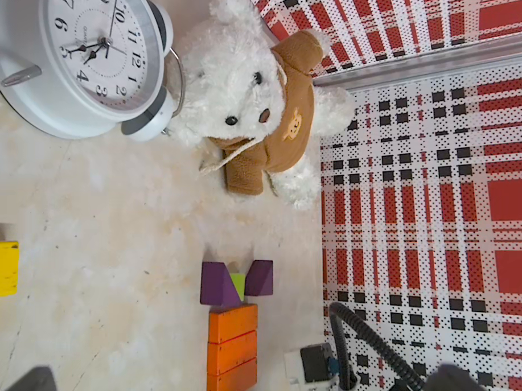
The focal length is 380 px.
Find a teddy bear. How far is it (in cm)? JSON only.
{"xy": [253, 101], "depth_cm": 36.3}
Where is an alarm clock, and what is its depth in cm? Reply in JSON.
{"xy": [74, 32], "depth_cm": 24.5}
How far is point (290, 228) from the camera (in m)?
0.630
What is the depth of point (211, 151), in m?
0.449
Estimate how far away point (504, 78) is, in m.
0.701
